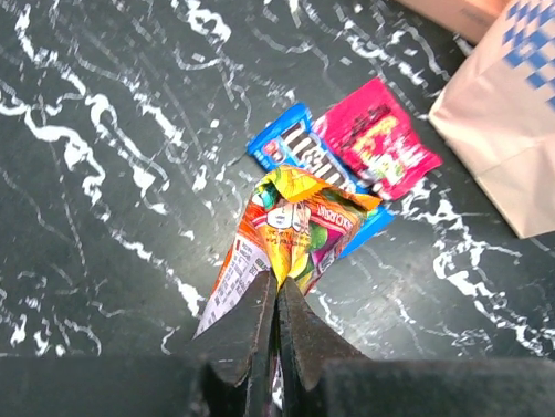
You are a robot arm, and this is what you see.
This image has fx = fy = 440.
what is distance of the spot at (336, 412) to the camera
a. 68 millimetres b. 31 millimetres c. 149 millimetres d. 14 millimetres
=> b. 31 millimetres
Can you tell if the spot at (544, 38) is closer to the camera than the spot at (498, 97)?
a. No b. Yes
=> b. Yes
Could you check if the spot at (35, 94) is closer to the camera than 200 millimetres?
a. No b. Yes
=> a. No
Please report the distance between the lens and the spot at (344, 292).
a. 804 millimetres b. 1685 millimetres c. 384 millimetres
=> c. 384 millimetres
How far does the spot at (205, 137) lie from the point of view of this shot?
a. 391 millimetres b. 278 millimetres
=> a. 391 millimetres
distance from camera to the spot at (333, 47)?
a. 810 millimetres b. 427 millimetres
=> b. 427 millimetres
